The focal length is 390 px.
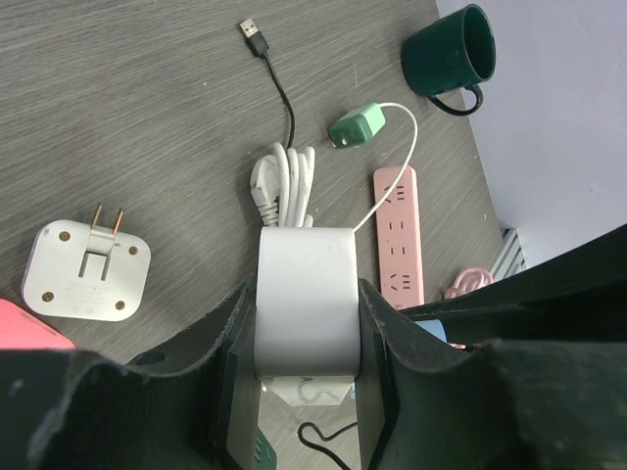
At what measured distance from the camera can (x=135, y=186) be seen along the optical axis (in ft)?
0.878

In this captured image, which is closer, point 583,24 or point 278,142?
point 278,142

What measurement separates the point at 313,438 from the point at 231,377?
0.336 meters

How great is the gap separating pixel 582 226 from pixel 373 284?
0.458 metres

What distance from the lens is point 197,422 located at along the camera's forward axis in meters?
0.061

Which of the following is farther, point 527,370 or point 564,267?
point 564,267

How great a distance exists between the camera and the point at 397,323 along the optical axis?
0.312 ft

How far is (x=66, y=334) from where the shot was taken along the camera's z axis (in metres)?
0.237

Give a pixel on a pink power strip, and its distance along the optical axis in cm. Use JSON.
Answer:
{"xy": [401, 235], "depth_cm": 42.5}

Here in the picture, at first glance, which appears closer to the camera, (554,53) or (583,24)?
(583,24)

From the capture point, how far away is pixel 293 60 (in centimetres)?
36.8

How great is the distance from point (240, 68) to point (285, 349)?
287 mm

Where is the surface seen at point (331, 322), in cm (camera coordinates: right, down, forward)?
(0.5, 2.5, 11.0)

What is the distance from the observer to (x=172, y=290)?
284 millimetres

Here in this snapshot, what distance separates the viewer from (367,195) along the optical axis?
438mm

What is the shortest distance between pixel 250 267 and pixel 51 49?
0.202 m

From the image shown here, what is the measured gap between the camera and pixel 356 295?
121 millimetres

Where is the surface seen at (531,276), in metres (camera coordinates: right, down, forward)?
(0.093, 0.017, 0.164)
